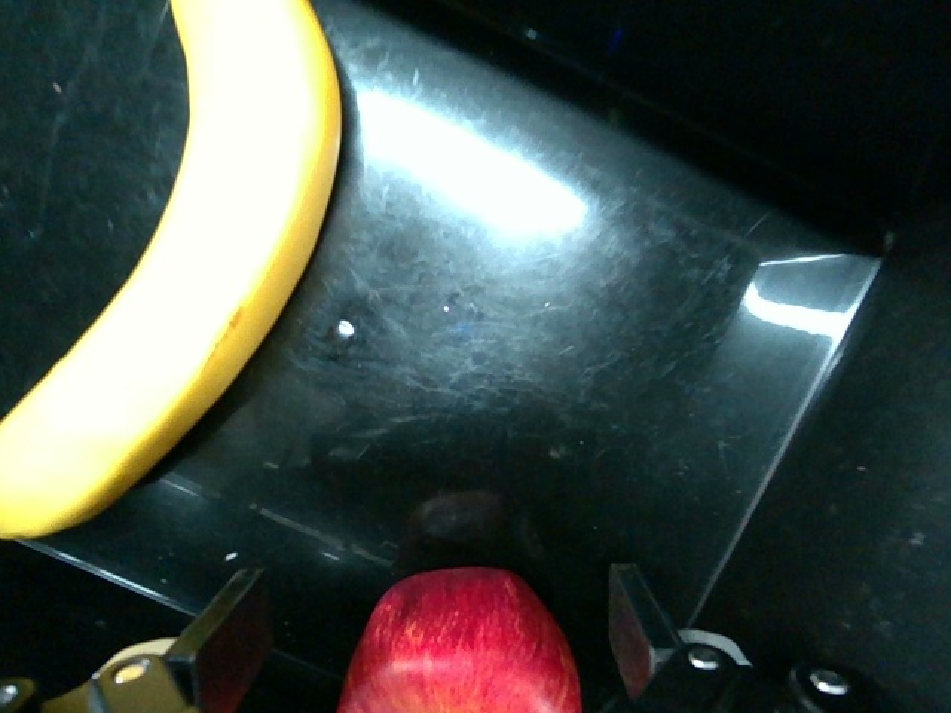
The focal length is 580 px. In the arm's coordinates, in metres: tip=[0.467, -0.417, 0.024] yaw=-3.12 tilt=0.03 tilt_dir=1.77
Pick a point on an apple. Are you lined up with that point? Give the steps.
Apple: pixel (461, 646)
Where the gripper would land: (444, 578)
Gap right in the picture ≈ 0.006 m
Gap up in the picture ≈ -0.008 m
Picture right, in the arm's axes = (cos(yaw), sin(yaw)) = (cos(-3.12), sin(-3.12)) = (-1.000, -0.022)
Picture up, in the arm's axes = (-sin(yaw), cos(yaw)) = (0.022, -1.000)
Move = gap right × picture right + gap up × picture up = 0.006 × (-1.000, -0.022) + (-0.008) × (0.022, -1.000) = (-0.006, 0.008) m
Target = tip + move = (0.467, -0.417) + (-0.006, 0.008) = (0.461, -0.409) m
Distance to move = √((-0.006)² + 0.008²) = 0.010 m
Lined up (within 0.02 m)? 0.010 < 0.02, so yes
